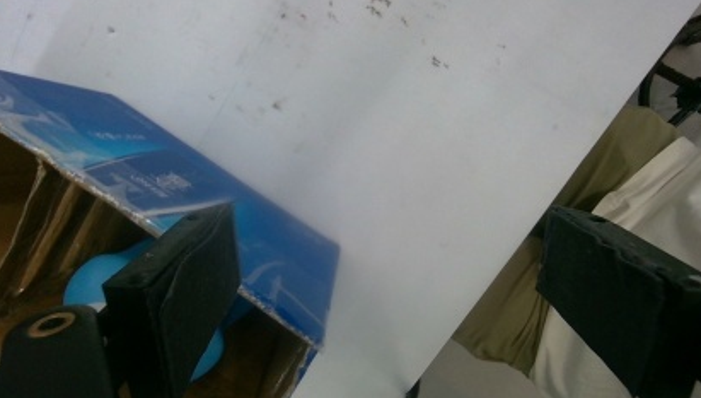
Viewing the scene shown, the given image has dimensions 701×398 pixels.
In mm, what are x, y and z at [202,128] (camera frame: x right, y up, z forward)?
(-132, 62, 330)

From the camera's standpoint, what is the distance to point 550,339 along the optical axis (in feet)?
1.514

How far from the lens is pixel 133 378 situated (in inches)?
2.60

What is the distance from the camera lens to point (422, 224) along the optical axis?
0.344m

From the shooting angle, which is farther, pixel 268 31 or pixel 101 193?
pixel 268 31

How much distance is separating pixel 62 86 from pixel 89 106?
2.7cm

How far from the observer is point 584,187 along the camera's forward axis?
466mm

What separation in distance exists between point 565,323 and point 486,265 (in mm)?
189

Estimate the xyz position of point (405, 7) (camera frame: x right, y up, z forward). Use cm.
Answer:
(4.7, 16.4, 31.6)

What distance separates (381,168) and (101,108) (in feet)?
0.736

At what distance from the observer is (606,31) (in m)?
0.320

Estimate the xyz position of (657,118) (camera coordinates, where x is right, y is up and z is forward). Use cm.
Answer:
(39.0, 10.2, 46.4)

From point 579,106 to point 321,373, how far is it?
13.66 inches

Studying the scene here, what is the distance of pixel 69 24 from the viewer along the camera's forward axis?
1.038 feet

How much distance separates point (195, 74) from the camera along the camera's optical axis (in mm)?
323

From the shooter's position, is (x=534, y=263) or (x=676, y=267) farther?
(x=534, y=263)

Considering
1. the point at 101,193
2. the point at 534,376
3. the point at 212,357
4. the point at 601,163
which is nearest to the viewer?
the point at 101,193

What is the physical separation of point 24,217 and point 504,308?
1.593 feet

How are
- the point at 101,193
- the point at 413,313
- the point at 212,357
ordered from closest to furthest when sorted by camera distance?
the point at 101,193, the point at 212,357, the point at 413,313

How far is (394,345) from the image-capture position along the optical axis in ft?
1.184

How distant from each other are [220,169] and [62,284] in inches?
5.47

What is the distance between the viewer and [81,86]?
0.324 m

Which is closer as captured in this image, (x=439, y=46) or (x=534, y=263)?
(x=439, y=46)
